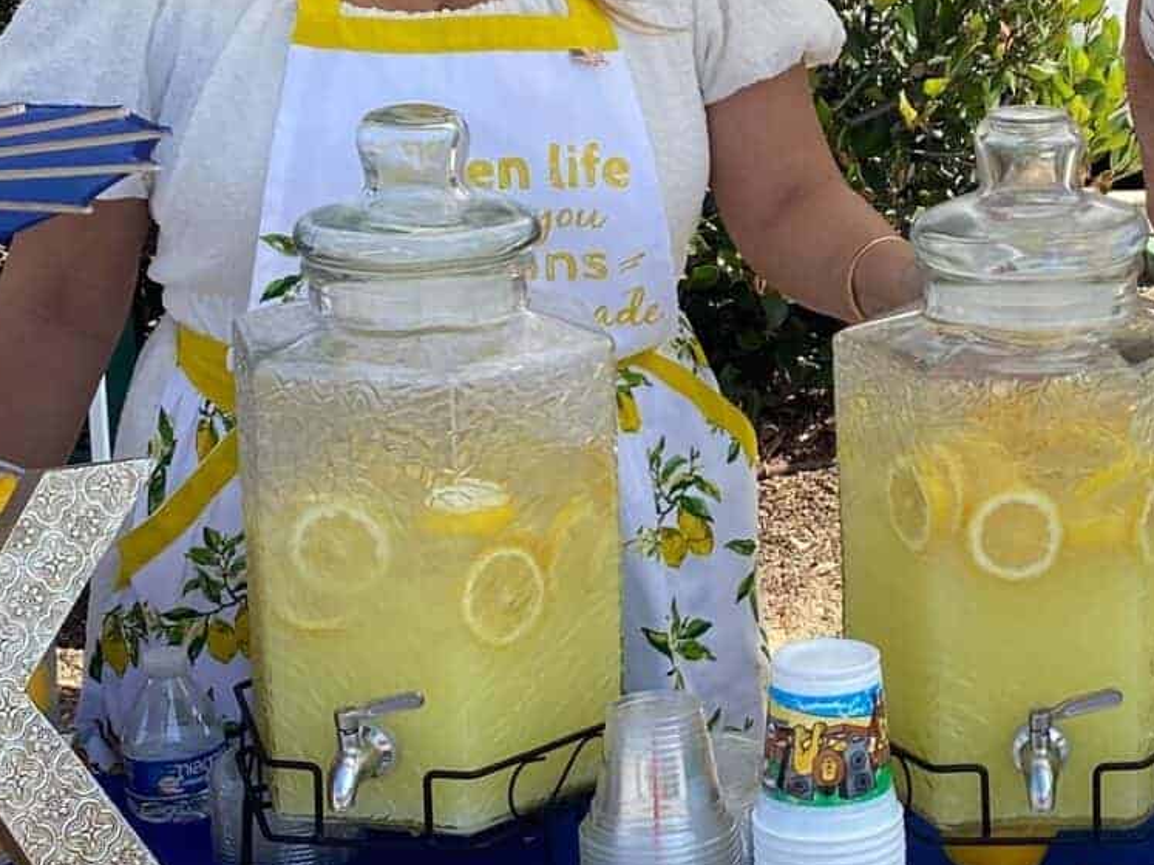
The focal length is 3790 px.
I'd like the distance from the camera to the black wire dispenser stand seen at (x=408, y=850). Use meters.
approx. 1.85 metres
